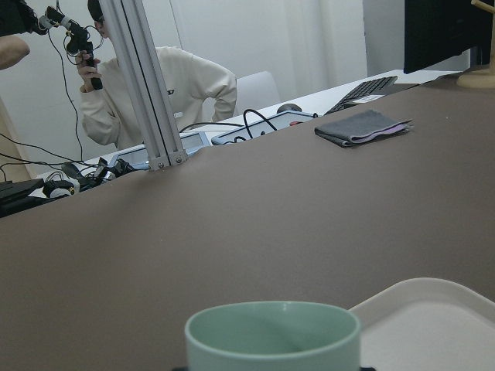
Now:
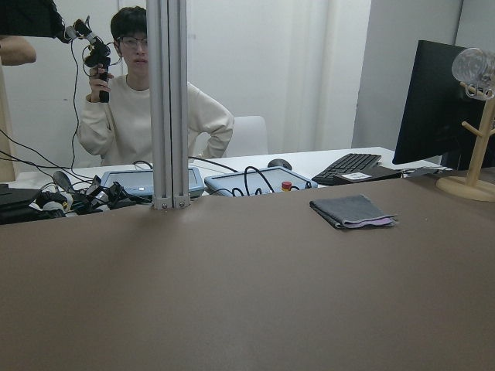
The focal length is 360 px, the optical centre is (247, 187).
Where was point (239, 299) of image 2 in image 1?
[237, 232]
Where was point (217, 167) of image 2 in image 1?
[225, 126]
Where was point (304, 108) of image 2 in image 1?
[310, 52]
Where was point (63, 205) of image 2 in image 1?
[70, 190]
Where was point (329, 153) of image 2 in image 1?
[340, 88]
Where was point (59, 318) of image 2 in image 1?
[53, 285]
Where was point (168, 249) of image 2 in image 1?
[164, 203]
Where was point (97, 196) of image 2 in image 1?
[105, 177]
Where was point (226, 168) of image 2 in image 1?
[233, 126]
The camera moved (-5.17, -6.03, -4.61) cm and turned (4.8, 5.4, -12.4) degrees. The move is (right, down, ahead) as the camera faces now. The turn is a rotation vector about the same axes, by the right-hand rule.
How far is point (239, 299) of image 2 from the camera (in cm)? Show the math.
In image 1: (237, 232)
Lens distortion: small
Corrected for the turn = (237, 232) rotated by (-4.8, -5.4, 12.4) degrees = (190, 256)
Parallax in x = 190 - 239 = -49 px
Pixels from centre = 190 - 247 = -57 px
Depth = (focal length × move right - pixels from centre × move ahead) / parallax = (360 × (-5.17) - (-57) × (-4.61)) / (-49) = (-1861.2 - 262.77) / (-49) = -2123.97 / (-49) = 43.3 cm
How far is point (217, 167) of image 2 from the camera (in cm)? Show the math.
In image 1: (225, 126)
Lens distortion: small
Corrected for the turn = (225, 126) rotated by (-4.8, -5.4, 12.4) degrees = (202, 149)
Parallax in y = 149 - 167 = -18 px
Pixels from centre = 149 - 187 = -38 px
Depth = (focal length × move down - pixels from centre × move ahead) / parallax = (360 × (-6.03) - (-38) × (-4.61)) / (-18) = (-2170.8 - 175.18) / (-18) = -2345.98 / (-18) = 130.3 cm
